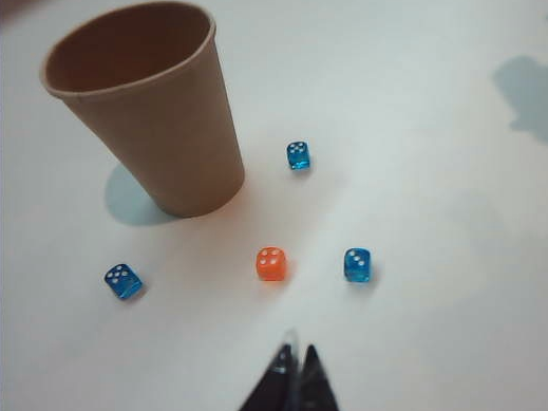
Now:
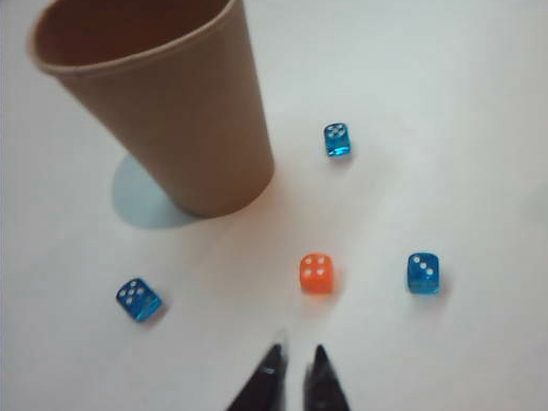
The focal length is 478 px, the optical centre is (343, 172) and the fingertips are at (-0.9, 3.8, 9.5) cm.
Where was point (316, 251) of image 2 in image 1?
[272, 245]
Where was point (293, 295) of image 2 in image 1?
[251, 281]
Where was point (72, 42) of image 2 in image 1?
[75, 72]
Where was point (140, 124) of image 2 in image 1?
[129, 138]
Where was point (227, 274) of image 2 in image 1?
[198, 263]
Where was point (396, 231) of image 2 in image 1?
[341, 231]
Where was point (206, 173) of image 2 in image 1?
[183, 180]
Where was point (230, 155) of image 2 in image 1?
[204, 166]
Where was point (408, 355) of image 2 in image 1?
[339, 329]
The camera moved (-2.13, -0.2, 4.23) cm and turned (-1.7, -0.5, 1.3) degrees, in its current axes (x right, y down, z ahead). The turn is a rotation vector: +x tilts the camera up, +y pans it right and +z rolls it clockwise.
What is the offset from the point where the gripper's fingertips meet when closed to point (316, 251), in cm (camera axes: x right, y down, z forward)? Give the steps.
Match in image 1: (272, 245)
Lens distortion: small
Without the rotation = (272, 245) rotated by (1.7, 0.5, -1.3) degrees = (278, 232)
Disparity in x = 278 − 316 = -38 px
Pixels from centre = 278 − 343 = -65 px
Depth = (focal length × move right − pixels from centre × move ahead) ÷ disparity = (478 × (-2.13) − (-65) × 4.23) ÷ (-38) = (-1018.14 − (-274.95)) ÷ (-38) = -743.19 ÷ (-38) = 19.6 cm
Right of the camera = (x − centre x) × depth ÷ focal length = (316 − 343) × 19.6 ÷ 478 = -1.1 cm
Down from the camera = (y − centre y) × depth ÷ focal length = (251 − 172) × 19.6 ÷ 478 = 3.2 cm
From the fingertips = (right, down, depth) − fingertips = (-1.1, 3.2, 19.6) − (-0.9, 3.8, 9.5) = (-0.2, -0.6, 10.1) cm
Would closing now pinch that exact spot? no
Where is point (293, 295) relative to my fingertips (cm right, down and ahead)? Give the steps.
Match in image 1: (251, 281)
Lens distortion: small
Without the rotation = (251, 281) rotated by (1.7, 0.5, -1.3) degrees = (258, 268)
Disparity in x = 258 − 293 = -35 px
Pixels from centre = 258 − 343 = -85 px
Depth = (focal length × move right − pixels from centre × move ahead) ÷ disparity = (478 × (-2.13) − (-85) × 4.23) ÷ (-35) = (-1018.14 − (-359.55)) ÷ (-35) = -658.59 ÷ (-35) = 18.8 cm
Right of the camera = (x − centre x) × depth ÷ focal length = (293 − 343) × 18.8 ÷ 478 = -2.0 cm
Down from the camera = (y − centre y) × depth ÷ focal length = (295 − 172) × 18.8 ÷ 478 = 4.8 cm
From the fingertips = (right, down, depth) − fingertips = (-2.0, 4.8, 18.8) − (-0.9, 3.8, 9.5) = (-1.1, 1.0, 9.3) cm
Would closing now pinch that exact spot? no
